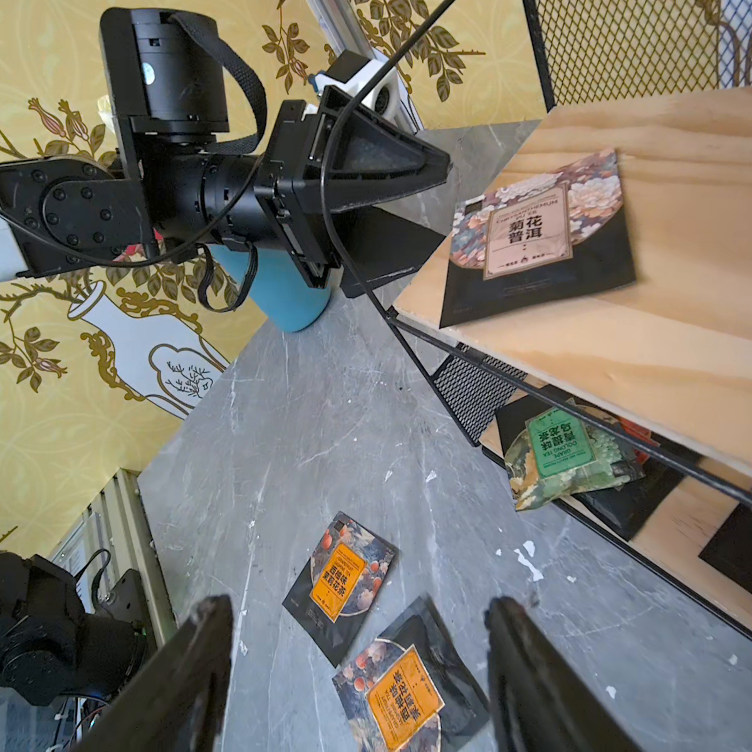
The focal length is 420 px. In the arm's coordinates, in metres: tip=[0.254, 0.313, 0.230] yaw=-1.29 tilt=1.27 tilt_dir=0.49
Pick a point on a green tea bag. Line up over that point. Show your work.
Green tea bag: at (564, 458)
Spot straight below the gripper: (573, 724)
Error right in the picture: about 0.043 m (measured in the arm's xy plane; from this camera angle, the point appears left of the landing spot)
Error up in the picture: about 0.128 m
Picture right, in the arm's axes = (cos(yaw), sin(yaw)) = (cos(-1.29), sin(-1.29)) = (0.277, -0.961)
Picture up, in the arm's axes = (-sin(yaw), cos(yaw)) = (0.961, 0.277)
Move = error right * picture right + error up * picture up = 0.043 * (0.277, -0.961) + 0.128 * (0.961, 0.277) = (0.135, -0.006) m
New position = tip + move = (0.254, 0.313) + (0.135, -0.006) = (0.389, 0.307) m
Length of the move = sqrt(0.135^2 + (-0.006)^2) = 0.135 m
Lined up before moving (within 0.02 m)? 0.135 >= 0.02, so no
